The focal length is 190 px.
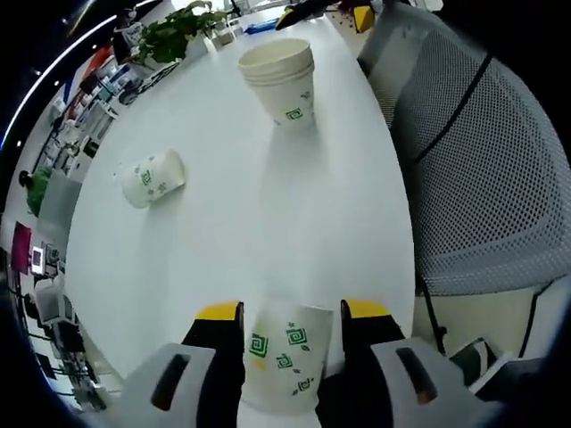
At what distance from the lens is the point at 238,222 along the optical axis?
0.20 meters

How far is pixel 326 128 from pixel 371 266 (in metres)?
0.17

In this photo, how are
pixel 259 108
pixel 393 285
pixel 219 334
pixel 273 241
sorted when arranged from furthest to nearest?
pixel 259 108
pixel 273 241
pixel 393 285
pixel 219 334

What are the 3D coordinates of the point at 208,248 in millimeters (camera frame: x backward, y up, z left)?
(-194, -39, 91)

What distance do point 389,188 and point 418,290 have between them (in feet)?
0.35

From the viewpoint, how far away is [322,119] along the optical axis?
222 millimetres

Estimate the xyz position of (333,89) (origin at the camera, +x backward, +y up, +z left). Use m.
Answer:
(-0.241, 0.192, -0.067)

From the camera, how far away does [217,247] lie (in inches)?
7.58

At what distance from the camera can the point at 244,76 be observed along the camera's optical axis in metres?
0.14

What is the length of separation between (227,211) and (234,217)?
0.01 m

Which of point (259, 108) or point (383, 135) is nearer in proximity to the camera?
point (383, 135)

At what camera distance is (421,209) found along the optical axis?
15.7 centimetres

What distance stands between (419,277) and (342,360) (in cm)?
10.7

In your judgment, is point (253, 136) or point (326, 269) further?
point (253, 136)

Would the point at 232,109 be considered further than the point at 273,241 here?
Yes

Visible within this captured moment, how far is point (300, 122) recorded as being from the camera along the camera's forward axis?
203mm

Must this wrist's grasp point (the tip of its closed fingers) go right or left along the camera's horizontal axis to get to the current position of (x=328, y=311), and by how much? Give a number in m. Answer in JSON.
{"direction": "right", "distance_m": 0.037}

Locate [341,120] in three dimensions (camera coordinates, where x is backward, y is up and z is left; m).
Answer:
(-0.215, 0.119, -0.065)

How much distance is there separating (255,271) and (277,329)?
0.06 metres

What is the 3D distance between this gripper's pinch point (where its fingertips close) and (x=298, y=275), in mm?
44

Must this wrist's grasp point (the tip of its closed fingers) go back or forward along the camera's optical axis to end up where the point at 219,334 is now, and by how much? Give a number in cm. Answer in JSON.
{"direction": "back", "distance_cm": 6.1}

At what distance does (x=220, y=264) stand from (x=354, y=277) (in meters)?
0.13

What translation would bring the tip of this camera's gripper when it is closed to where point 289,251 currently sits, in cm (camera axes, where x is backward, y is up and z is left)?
(-5.1, 1.4, -0.2)

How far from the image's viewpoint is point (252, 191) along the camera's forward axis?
0.676ft

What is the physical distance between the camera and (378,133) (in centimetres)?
19.8

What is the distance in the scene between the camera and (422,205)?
0.514 ft

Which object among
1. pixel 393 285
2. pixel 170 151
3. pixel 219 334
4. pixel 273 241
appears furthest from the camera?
pixel 170 151
